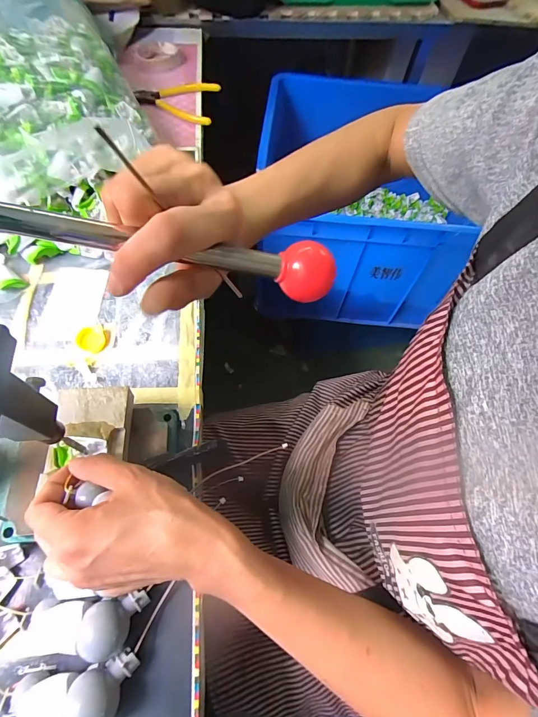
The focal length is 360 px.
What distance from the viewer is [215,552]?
0.728 feet

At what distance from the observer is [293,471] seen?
1.458 ft

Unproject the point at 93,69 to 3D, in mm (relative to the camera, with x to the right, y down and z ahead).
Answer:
(-245, -403, 501)

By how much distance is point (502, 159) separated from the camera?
0.829 feet

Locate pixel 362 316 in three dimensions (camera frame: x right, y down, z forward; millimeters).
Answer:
(249, -111, 953)

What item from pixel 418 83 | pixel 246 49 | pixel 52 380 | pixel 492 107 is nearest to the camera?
pixel 492 107

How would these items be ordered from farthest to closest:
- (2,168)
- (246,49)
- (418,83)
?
(418,83) → (246,49) → (2,168)

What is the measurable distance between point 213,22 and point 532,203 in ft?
2.81

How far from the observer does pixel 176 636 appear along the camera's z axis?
11.47 inches

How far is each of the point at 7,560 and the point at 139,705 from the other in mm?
153

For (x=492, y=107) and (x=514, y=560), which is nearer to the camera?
(x=514, y=560)

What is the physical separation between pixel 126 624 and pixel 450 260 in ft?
2.60

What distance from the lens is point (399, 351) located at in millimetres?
1288

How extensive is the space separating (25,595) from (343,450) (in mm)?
325

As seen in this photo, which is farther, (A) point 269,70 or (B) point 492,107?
(A) point 269,70

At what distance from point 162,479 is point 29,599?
0.544 feet

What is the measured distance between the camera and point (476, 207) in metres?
0.29

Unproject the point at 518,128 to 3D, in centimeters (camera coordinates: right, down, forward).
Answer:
(16.5, -15.2, 23.8)

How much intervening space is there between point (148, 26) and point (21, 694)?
1.06 m

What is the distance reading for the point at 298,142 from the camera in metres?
1.04

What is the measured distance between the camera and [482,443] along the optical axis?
0.19 m

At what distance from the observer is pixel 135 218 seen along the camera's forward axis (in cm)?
17.7

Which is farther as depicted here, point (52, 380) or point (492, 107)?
point (52, 380)
